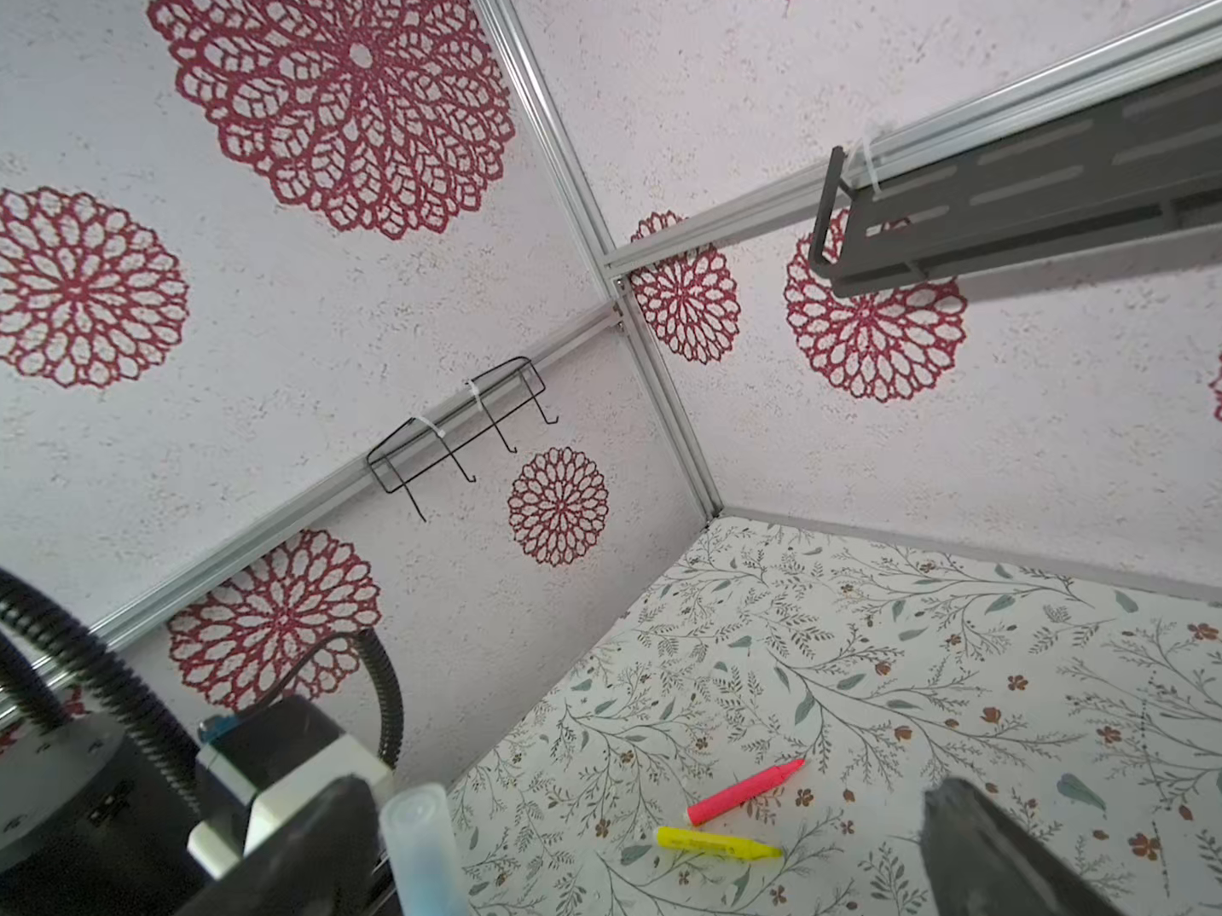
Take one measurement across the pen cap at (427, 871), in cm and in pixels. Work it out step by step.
Actual size ≈ 1.6 cm
Edge pixels: (394, 878), (460, 865)
Apparent size = √((460 - 394)² + (878 - 865)²) = 67 px
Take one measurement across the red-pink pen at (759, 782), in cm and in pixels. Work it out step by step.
Actual size ≈ 11.7 cm
Edge pixels: (690, 818), (803, 760)
Apparent size = √((803 - 690)² + (818 - 760)²) = 127 px
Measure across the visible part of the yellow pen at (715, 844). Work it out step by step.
Actual size ≈ 11.6 cm
Edge pixels: (656, 835), (781, 854)
Apparent size = √((781 - 656)² + (854 - 835)²) = 126 px
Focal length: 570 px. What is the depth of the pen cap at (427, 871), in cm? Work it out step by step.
Depth = focal length × actual size / apparent size = 570 × 1.6 / 67 = 13.6 cm
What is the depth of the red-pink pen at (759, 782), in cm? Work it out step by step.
Depth = focal length × actual size / apparent size = 570 × 11.7 / 127 = 52.5 cm
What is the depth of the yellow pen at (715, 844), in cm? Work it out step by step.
Depth = focal length × actual size / apparent size = 570 × 11.6 / 126 = 52.5 cm
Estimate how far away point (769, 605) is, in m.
0.737
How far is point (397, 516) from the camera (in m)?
0.733
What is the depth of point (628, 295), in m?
0.889
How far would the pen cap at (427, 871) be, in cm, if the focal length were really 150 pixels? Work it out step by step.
Depth = focal length × actual size / apparent size = 150 × 1.6 / 67 = 3.6 cm
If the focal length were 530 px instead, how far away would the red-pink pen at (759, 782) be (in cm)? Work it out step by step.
Depth = focal length × actual size / apparent size = 530 × 11.7 / 127 = 48.8 cm
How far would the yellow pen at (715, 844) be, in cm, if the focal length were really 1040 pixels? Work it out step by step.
Depth = focal length × actual size / apparent size = 1040 × 11.6 / 126 = 95.7 cm
